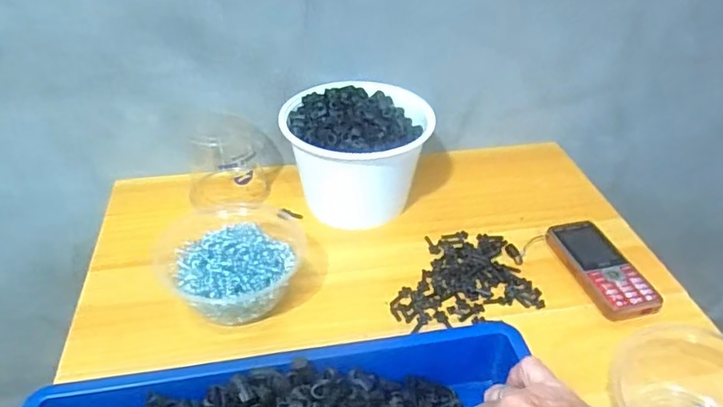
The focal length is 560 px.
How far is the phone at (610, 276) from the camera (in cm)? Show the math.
Edge pixels: (561, 224), (641, 314)
True size parallel to the image plane: about 12.4 cm
Size in the image = sqrt((641 - 561)^2 + (314 - 224)^2) = 120 px
Distance = focal length * true size / size in the image = 560 * 12.4 / 120 = 57.9 cm
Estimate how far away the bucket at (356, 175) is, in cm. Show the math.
Edge pixels: (278, 125), (436, 125)
True size parallel to the image plane: about 18.6 cm
Size in the image = 436 - 278 = 158 px
Distance = focal length * true size / size in the image = 560 * 18.6 / 158 = 65.9 cm
